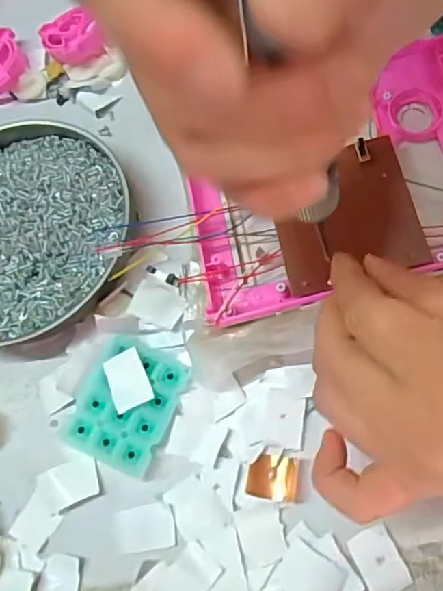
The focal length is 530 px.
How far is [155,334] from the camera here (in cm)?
31.3

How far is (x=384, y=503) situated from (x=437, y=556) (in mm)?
75

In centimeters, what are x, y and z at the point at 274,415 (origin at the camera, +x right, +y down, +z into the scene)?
(3.0, 6.0, 28.4)

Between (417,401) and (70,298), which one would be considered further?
(70,298)

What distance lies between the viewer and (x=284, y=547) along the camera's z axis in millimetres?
271

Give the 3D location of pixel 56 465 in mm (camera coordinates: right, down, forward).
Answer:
(-82, 85, 307)

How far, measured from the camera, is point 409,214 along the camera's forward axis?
0.254m

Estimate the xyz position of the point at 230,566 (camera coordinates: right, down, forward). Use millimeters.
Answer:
(7, 126, 273)

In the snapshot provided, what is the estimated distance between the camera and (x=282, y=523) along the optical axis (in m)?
0.276

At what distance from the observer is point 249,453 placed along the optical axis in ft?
0.935

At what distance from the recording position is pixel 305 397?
28.2cm

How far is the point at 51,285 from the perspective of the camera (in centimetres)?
31.9

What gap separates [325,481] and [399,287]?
8.3 centimetres

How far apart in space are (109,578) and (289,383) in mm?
126

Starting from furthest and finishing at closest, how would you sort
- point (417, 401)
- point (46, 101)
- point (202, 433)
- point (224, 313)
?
1. point (46, 101)
2. point (202, 433)
3. point (224, 313)
4. point (417, 401)

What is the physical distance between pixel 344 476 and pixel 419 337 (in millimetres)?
74

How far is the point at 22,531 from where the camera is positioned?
0.994ft

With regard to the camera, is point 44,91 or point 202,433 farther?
point 44,91

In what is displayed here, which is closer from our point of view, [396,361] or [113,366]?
[396,361]

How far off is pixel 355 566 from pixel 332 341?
0.124m

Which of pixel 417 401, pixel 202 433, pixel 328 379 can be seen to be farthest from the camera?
pixel 202 433

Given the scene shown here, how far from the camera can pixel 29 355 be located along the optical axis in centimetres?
32.8

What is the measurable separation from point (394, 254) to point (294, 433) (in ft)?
0.349
